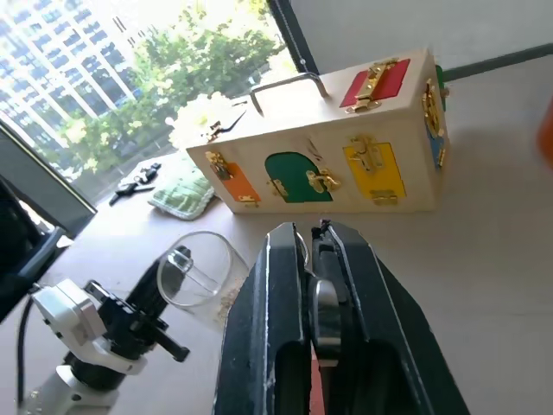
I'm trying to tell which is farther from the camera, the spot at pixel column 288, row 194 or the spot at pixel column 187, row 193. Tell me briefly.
The spot at pixel column 187, row 193, I'd say.
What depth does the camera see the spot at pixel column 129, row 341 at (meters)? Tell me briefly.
Around 0.286 m.
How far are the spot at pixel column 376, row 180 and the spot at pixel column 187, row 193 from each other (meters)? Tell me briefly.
Approximately 0.344 m.
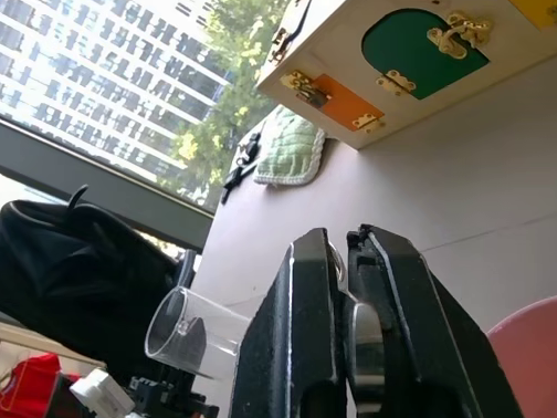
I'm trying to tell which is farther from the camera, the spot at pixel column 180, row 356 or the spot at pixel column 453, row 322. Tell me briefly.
The spot at pixel column 180, row 356, I'd say.
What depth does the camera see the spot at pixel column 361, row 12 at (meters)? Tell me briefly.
Around 0.293 m.
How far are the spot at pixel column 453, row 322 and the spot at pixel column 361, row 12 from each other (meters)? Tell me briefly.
Approximately 0.274 m.
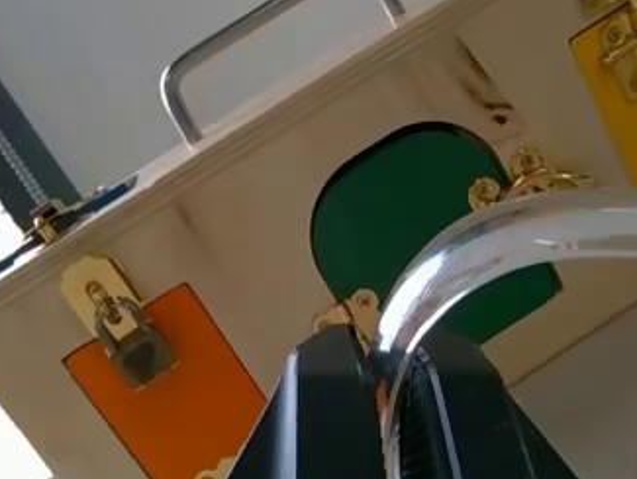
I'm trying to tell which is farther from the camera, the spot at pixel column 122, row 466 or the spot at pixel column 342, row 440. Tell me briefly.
The spot at pixel column 122, row 466, I'd say.
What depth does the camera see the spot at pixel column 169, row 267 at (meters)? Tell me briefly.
Around 0.234 m.
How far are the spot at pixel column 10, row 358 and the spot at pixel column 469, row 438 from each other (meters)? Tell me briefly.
Approximately 0.191 m.
